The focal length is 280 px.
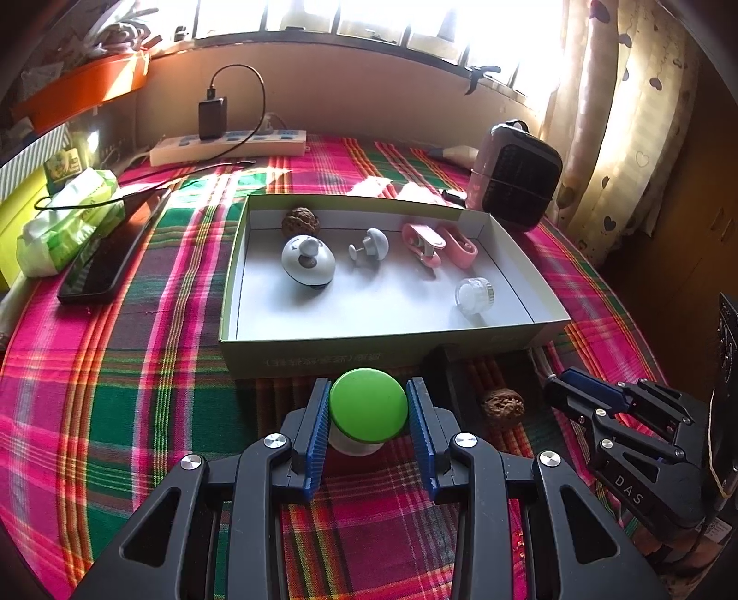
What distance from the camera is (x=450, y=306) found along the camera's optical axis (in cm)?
21.3

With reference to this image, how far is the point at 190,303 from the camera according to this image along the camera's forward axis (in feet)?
0.539

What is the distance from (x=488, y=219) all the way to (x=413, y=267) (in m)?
0.114

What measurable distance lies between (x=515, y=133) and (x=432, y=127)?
32.5 cm

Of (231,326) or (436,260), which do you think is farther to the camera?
(436,260)

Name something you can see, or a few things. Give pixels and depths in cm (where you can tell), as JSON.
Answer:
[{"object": "open cardboard box", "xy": [369, 357], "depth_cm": 14.7}, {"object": "tissue pack", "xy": [69, 221]}, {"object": "phone", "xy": [108, 258]}, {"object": "clear round jar", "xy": [473, 295]}, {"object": "walnut", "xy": [301, 223], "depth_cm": 20.5}, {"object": "white round gadget", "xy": [307, 263], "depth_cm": 18.4}]

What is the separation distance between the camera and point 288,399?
14.2 centimetres

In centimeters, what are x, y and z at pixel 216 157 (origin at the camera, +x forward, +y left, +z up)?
(32.6, 22.2, 22.8)

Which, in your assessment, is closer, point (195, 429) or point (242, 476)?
point (242, 476)

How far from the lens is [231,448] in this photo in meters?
0.118

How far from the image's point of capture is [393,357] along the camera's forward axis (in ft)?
0.503

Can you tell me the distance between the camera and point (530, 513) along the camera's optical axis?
5.5 centimetres

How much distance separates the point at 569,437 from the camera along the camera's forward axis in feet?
0.511

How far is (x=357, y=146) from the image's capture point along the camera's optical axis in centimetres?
45.0

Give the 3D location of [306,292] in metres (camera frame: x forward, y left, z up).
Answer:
(0.191, 0.042, 0.014)

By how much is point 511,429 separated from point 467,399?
0.180 feet

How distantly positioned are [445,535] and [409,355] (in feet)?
0.334

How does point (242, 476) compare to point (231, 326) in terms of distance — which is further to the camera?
point (231, 326)
